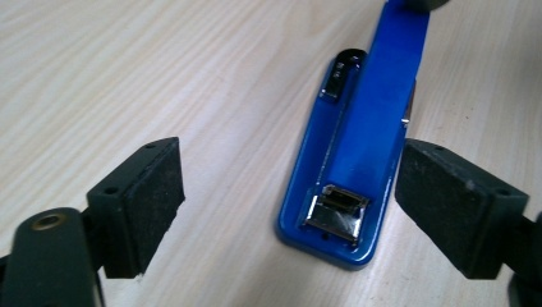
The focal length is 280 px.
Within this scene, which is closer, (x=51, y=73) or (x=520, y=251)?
(x=520, y=251)

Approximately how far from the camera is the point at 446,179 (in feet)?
0.25

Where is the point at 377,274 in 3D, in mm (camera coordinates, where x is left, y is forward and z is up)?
(-51, 133, -58)

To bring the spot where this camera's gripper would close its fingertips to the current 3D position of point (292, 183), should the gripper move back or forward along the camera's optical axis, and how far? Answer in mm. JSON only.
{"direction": "forward", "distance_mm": 31}

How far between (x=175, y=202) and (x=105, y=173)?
0.260ft

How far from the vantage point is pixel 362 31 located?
21.6cm

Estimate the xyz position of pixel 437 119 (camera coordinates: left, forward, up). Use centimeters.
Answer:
(-10.8, 17.9, 2.2)

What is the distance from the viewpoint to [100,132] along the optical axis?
0.16m

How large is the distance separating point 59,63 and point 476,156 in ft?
0.89

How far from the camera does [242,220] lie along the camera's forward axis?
141mm

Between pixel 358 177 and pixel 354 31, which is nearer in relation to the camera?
pixel 358 177

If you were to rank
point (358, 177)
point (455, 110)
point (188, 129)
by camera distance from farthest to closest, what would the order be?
point (455, 110)
point (188, 129)
point (358, 177)

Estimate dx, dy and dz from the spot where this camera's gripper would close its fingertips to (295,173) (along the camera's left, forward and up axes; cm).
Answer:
(-0.3, 3.3, -0.8)

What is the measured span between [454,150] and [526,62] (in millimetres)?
116

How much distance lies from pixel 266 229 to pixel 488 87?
7.41 inches

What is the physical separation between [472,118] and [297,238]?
14.6cm

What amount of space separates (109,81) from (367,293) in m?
0.19

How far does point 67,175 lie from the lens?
5.75 inches

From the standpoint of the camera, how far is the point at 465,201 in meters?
0.07

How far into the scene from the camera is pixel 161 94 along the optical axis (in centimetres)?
17.5

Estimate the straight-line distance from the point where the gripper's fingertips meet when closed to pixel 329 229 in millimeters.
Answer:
40

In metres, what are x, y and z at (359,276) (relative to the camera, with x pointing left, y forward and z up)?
(-0.042, 0.132, -0.059)

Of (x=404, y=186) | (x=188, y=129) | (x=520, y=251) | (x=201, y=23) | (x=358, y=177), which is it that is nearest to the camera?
(x=520, y=251)

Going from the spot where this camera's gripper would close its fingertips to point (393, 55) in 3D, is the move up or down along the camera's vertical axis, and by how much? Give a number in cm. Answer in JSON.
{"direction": "up", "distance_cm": 4.8}

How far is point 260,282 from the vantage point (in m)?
0.13

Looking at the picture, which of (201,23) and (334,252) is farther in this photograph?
(201,23)

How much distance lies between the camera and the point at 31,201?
139mm
